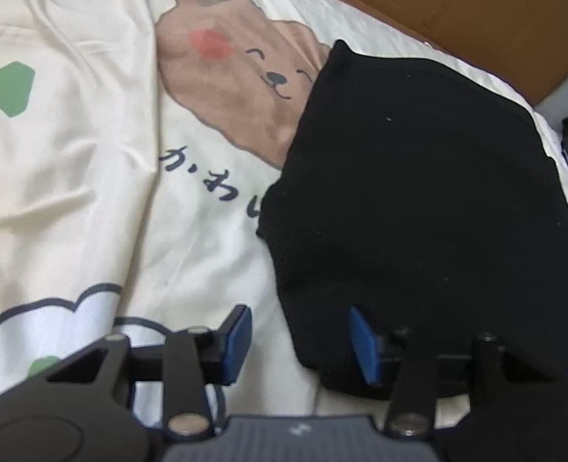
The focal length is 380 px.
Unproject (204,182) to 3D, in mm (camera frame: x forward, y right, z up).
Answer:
(201, -44, 26)

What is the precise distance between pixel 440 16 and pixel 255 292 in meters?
0.48

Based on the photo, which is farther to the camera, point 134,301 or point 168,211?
point 168,211

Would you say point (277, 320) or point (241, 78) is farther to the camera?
point (241, 78)

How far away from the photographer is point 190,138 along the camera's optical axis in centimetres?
21.0

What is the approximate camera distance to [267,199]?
0.21 metres

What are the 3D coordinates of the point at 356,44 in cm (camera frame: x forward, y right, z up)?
(34.1, 7.2, 18.9)

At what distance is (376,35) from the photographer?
1.224 feet

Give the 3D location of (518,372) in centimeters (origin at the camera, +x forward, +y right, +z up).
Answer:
(7.6, 5.9, -3.6)

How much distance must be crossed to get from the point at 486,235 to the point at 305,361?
155 mm

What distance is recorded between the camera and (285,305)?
0.603 ft

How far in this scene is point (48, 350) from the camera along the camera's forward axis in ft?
0.42

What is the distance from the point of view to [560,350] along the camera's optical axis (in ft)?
0.70

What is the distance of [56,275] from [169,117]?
0.12 metres

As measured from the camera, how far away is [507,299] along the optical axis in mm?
217

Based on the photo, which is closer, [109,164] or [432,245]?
[109,164]

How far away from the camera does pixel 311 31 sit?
31.0 centimetres

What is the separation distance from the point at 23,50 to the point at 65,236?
0.15 metres

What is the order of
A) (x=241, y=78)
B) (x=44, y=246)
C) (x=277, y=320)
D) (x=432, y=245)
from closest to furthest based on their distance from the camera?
(x=44, y=246) < (x=277, y=320) < (x=432, y=245) < (x=241, y=78)

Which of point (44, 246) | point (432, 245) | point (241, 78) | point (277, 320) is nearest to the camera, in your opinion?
point (44, 246)

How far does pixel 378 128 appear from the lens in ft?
0.76

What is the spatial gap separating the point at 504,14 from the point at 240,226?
489 millimetres

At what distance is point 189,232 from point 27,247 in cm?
8.3
